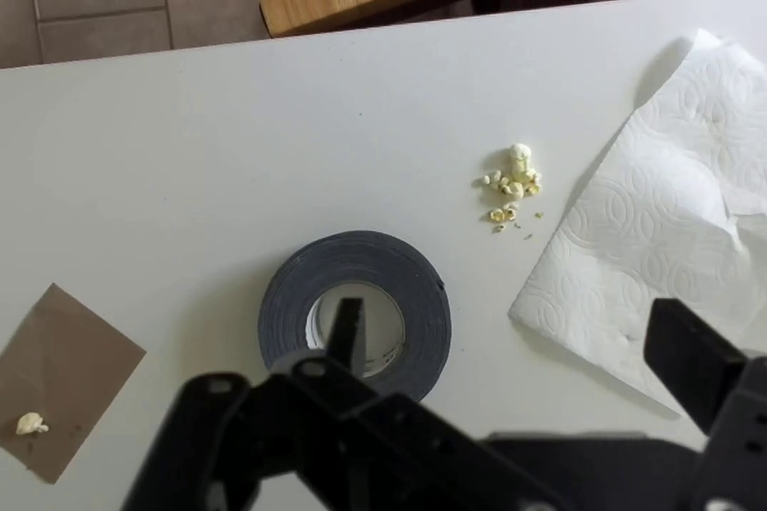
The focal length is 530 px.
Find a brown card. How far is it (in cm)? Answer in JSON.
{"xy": [61, 366], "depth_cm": 48.5}
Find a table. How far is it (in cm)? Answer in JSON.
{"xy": [157, 157], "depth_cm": 45.6}
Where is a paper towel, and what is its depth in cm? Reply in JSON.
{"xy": [659, 207], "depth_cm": 42.3}
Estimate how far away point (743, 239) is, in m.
0.42
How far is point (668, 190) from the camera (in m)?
0.42
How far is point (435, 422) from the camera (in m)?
0.09
